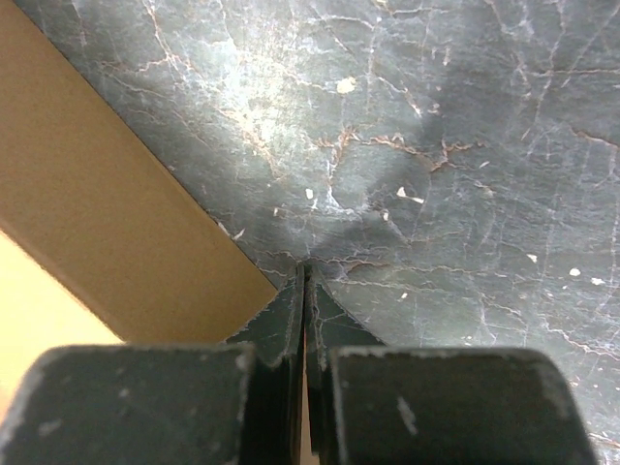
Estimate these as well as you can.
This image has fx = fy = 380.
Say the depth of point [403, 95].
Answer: I'd say 10.7 cm.
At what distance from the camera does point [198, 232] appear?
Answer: 14.1 cm, roughly.
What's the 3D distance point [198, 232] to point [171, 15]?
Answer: Roughly 7.1 cm in a straight line.
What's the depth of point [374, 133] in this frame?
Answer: It's roughly 11.5 cm from the lens.
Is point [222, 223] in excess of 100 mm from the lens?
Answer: Yes
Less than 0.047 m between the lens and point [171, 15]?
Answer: No
